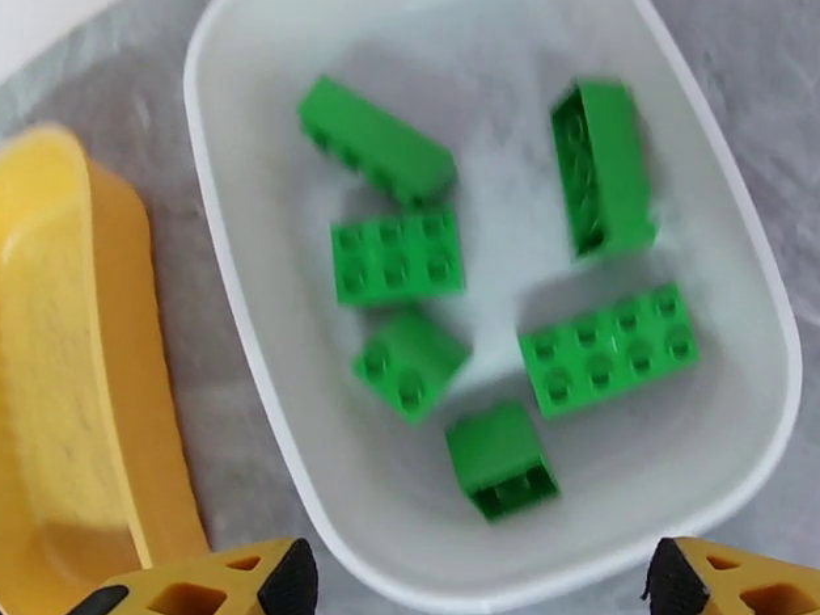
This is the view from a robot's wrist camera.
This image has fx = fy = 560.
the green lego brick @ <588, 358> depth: 19.8 cm.
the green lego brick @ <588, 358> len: 6.3 cm.
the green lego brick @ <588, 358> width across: 3.1 cm.
